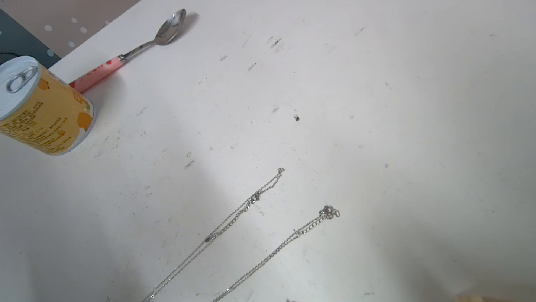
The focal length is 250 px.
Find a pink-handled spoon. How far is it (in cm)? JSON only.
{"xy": [168, 31], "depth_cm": 31.4}
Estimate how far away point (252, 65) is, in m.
0.271
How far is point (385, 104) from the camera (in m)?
0.221
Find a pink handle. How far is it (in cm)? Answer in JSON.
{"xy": [86, 81], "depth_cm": 30.7}
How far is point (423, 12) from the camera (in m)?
0.251
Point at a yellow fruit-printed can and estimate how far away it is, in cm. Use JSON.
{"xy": [24, 103], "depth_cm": 22.9}
